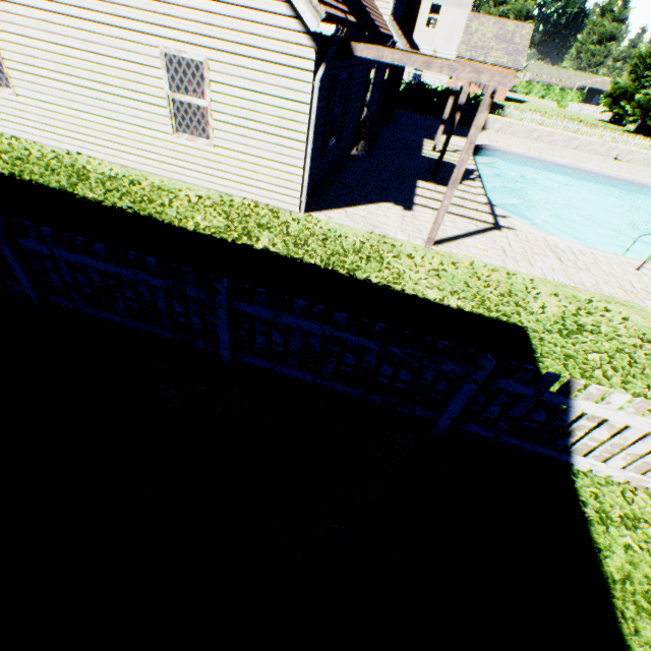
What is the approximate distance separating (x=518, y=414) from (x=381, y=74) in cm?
1608

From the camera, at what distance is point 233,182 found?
7637 millimetres

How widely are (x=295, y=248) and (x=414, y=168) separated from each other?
330 inches

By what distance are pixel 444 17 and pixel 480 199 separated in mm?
24692

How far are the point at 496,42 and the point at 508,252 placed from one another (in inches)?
1981

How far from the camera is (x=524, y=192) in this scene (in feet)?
61.4

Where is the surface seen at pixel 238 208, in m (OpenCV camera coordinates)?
(-1.96, -2.64, 7.32)

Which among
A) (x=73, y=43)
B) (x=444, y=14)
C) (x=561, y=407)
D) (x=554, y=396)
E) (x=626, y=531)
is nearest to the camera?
(x=554, y=396)

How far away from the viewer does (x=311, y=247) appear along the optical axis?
6562mm

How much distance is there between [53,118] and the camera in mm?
7797

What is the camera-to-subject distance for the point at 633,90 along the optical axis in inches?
1560

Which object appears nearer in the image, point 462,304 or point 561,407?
point 561,407

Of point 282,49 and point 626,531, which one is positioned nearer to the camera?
point 626,531

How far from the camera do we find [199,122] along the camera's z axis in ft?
24.0

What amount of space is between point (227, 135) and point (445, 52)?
1138 inches

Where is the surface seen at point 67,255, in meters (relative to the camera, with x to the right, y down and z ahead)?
(-2.84, -0.77, 3.58)

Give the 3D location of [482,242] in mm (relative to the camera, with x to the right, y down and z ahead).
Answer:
(3953, -2085, 8188)

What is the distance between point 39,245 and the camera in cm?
360

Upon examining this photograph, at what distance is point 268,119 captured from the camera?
21.7 ft

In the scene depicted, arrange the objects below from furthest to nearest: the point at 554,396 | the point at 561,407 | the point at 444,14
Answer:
the point at 444,14
the point at 561,407
the point at 554,396

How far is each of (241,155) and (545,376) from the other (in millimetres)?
7110

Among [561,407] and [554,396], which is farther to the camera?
[561,407]

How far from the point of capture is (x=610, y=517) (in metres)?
3.46
